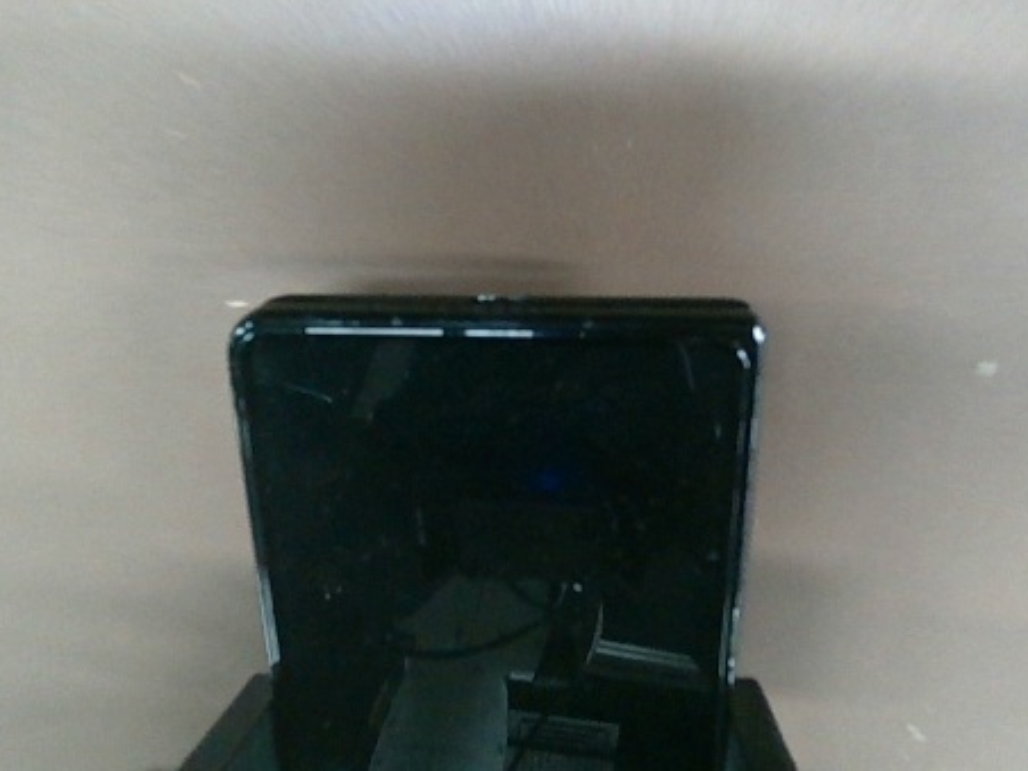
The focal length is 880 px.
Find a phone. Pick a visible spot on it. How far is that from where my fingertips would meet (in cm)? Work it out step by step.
Where the fingertips would meet: at (511, 712), depth: about 16.4 cm
Phone: at (496, 485), depth: about 12.6 cm
Ahead = object depth - fingertip depth = 12.6 - 16.4 = -3.8 cm
Right of the fingertips: about 0.0 cm
Down from the fingertips: about -4.6 cm
Total distance = sqrt(ahead^2 + right^2 + down^2) = sqrt((-3.8)^2 + 0.0^2 + (-4.6)^2) = 6.0 cm
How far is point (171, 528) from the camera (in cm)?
16.8
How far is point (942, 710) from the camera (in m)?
0.182
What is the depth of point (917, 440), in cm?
15.9
